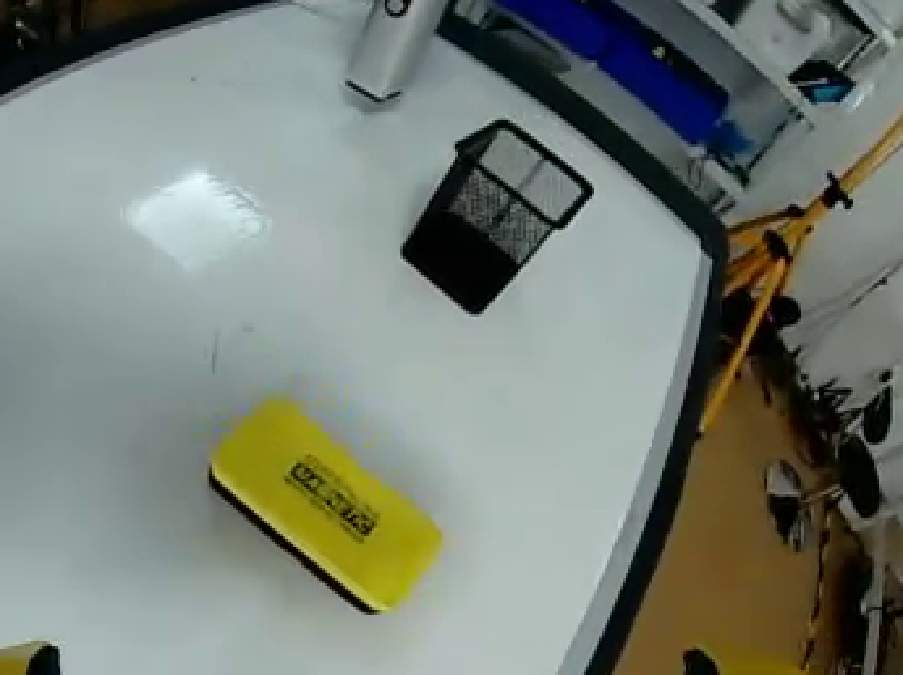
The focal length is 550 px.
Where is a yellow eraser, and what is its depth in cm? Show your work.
Location: (367, 542)
Opposite edges: (233, 428), (415, 582)
Apparent size = √((415 − 233)² + (582 − 428)²) = 238 px
Physical size ≈ 10.8 cm
Distance from the camera = focal length × physical size ÷ apparent size = 550 × 10.8 ÷ 238 = 25.0 cm
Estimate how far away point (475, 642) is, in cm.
26.6
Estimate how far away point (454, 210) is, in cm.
31.9
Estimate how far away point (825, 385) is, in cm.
199.2
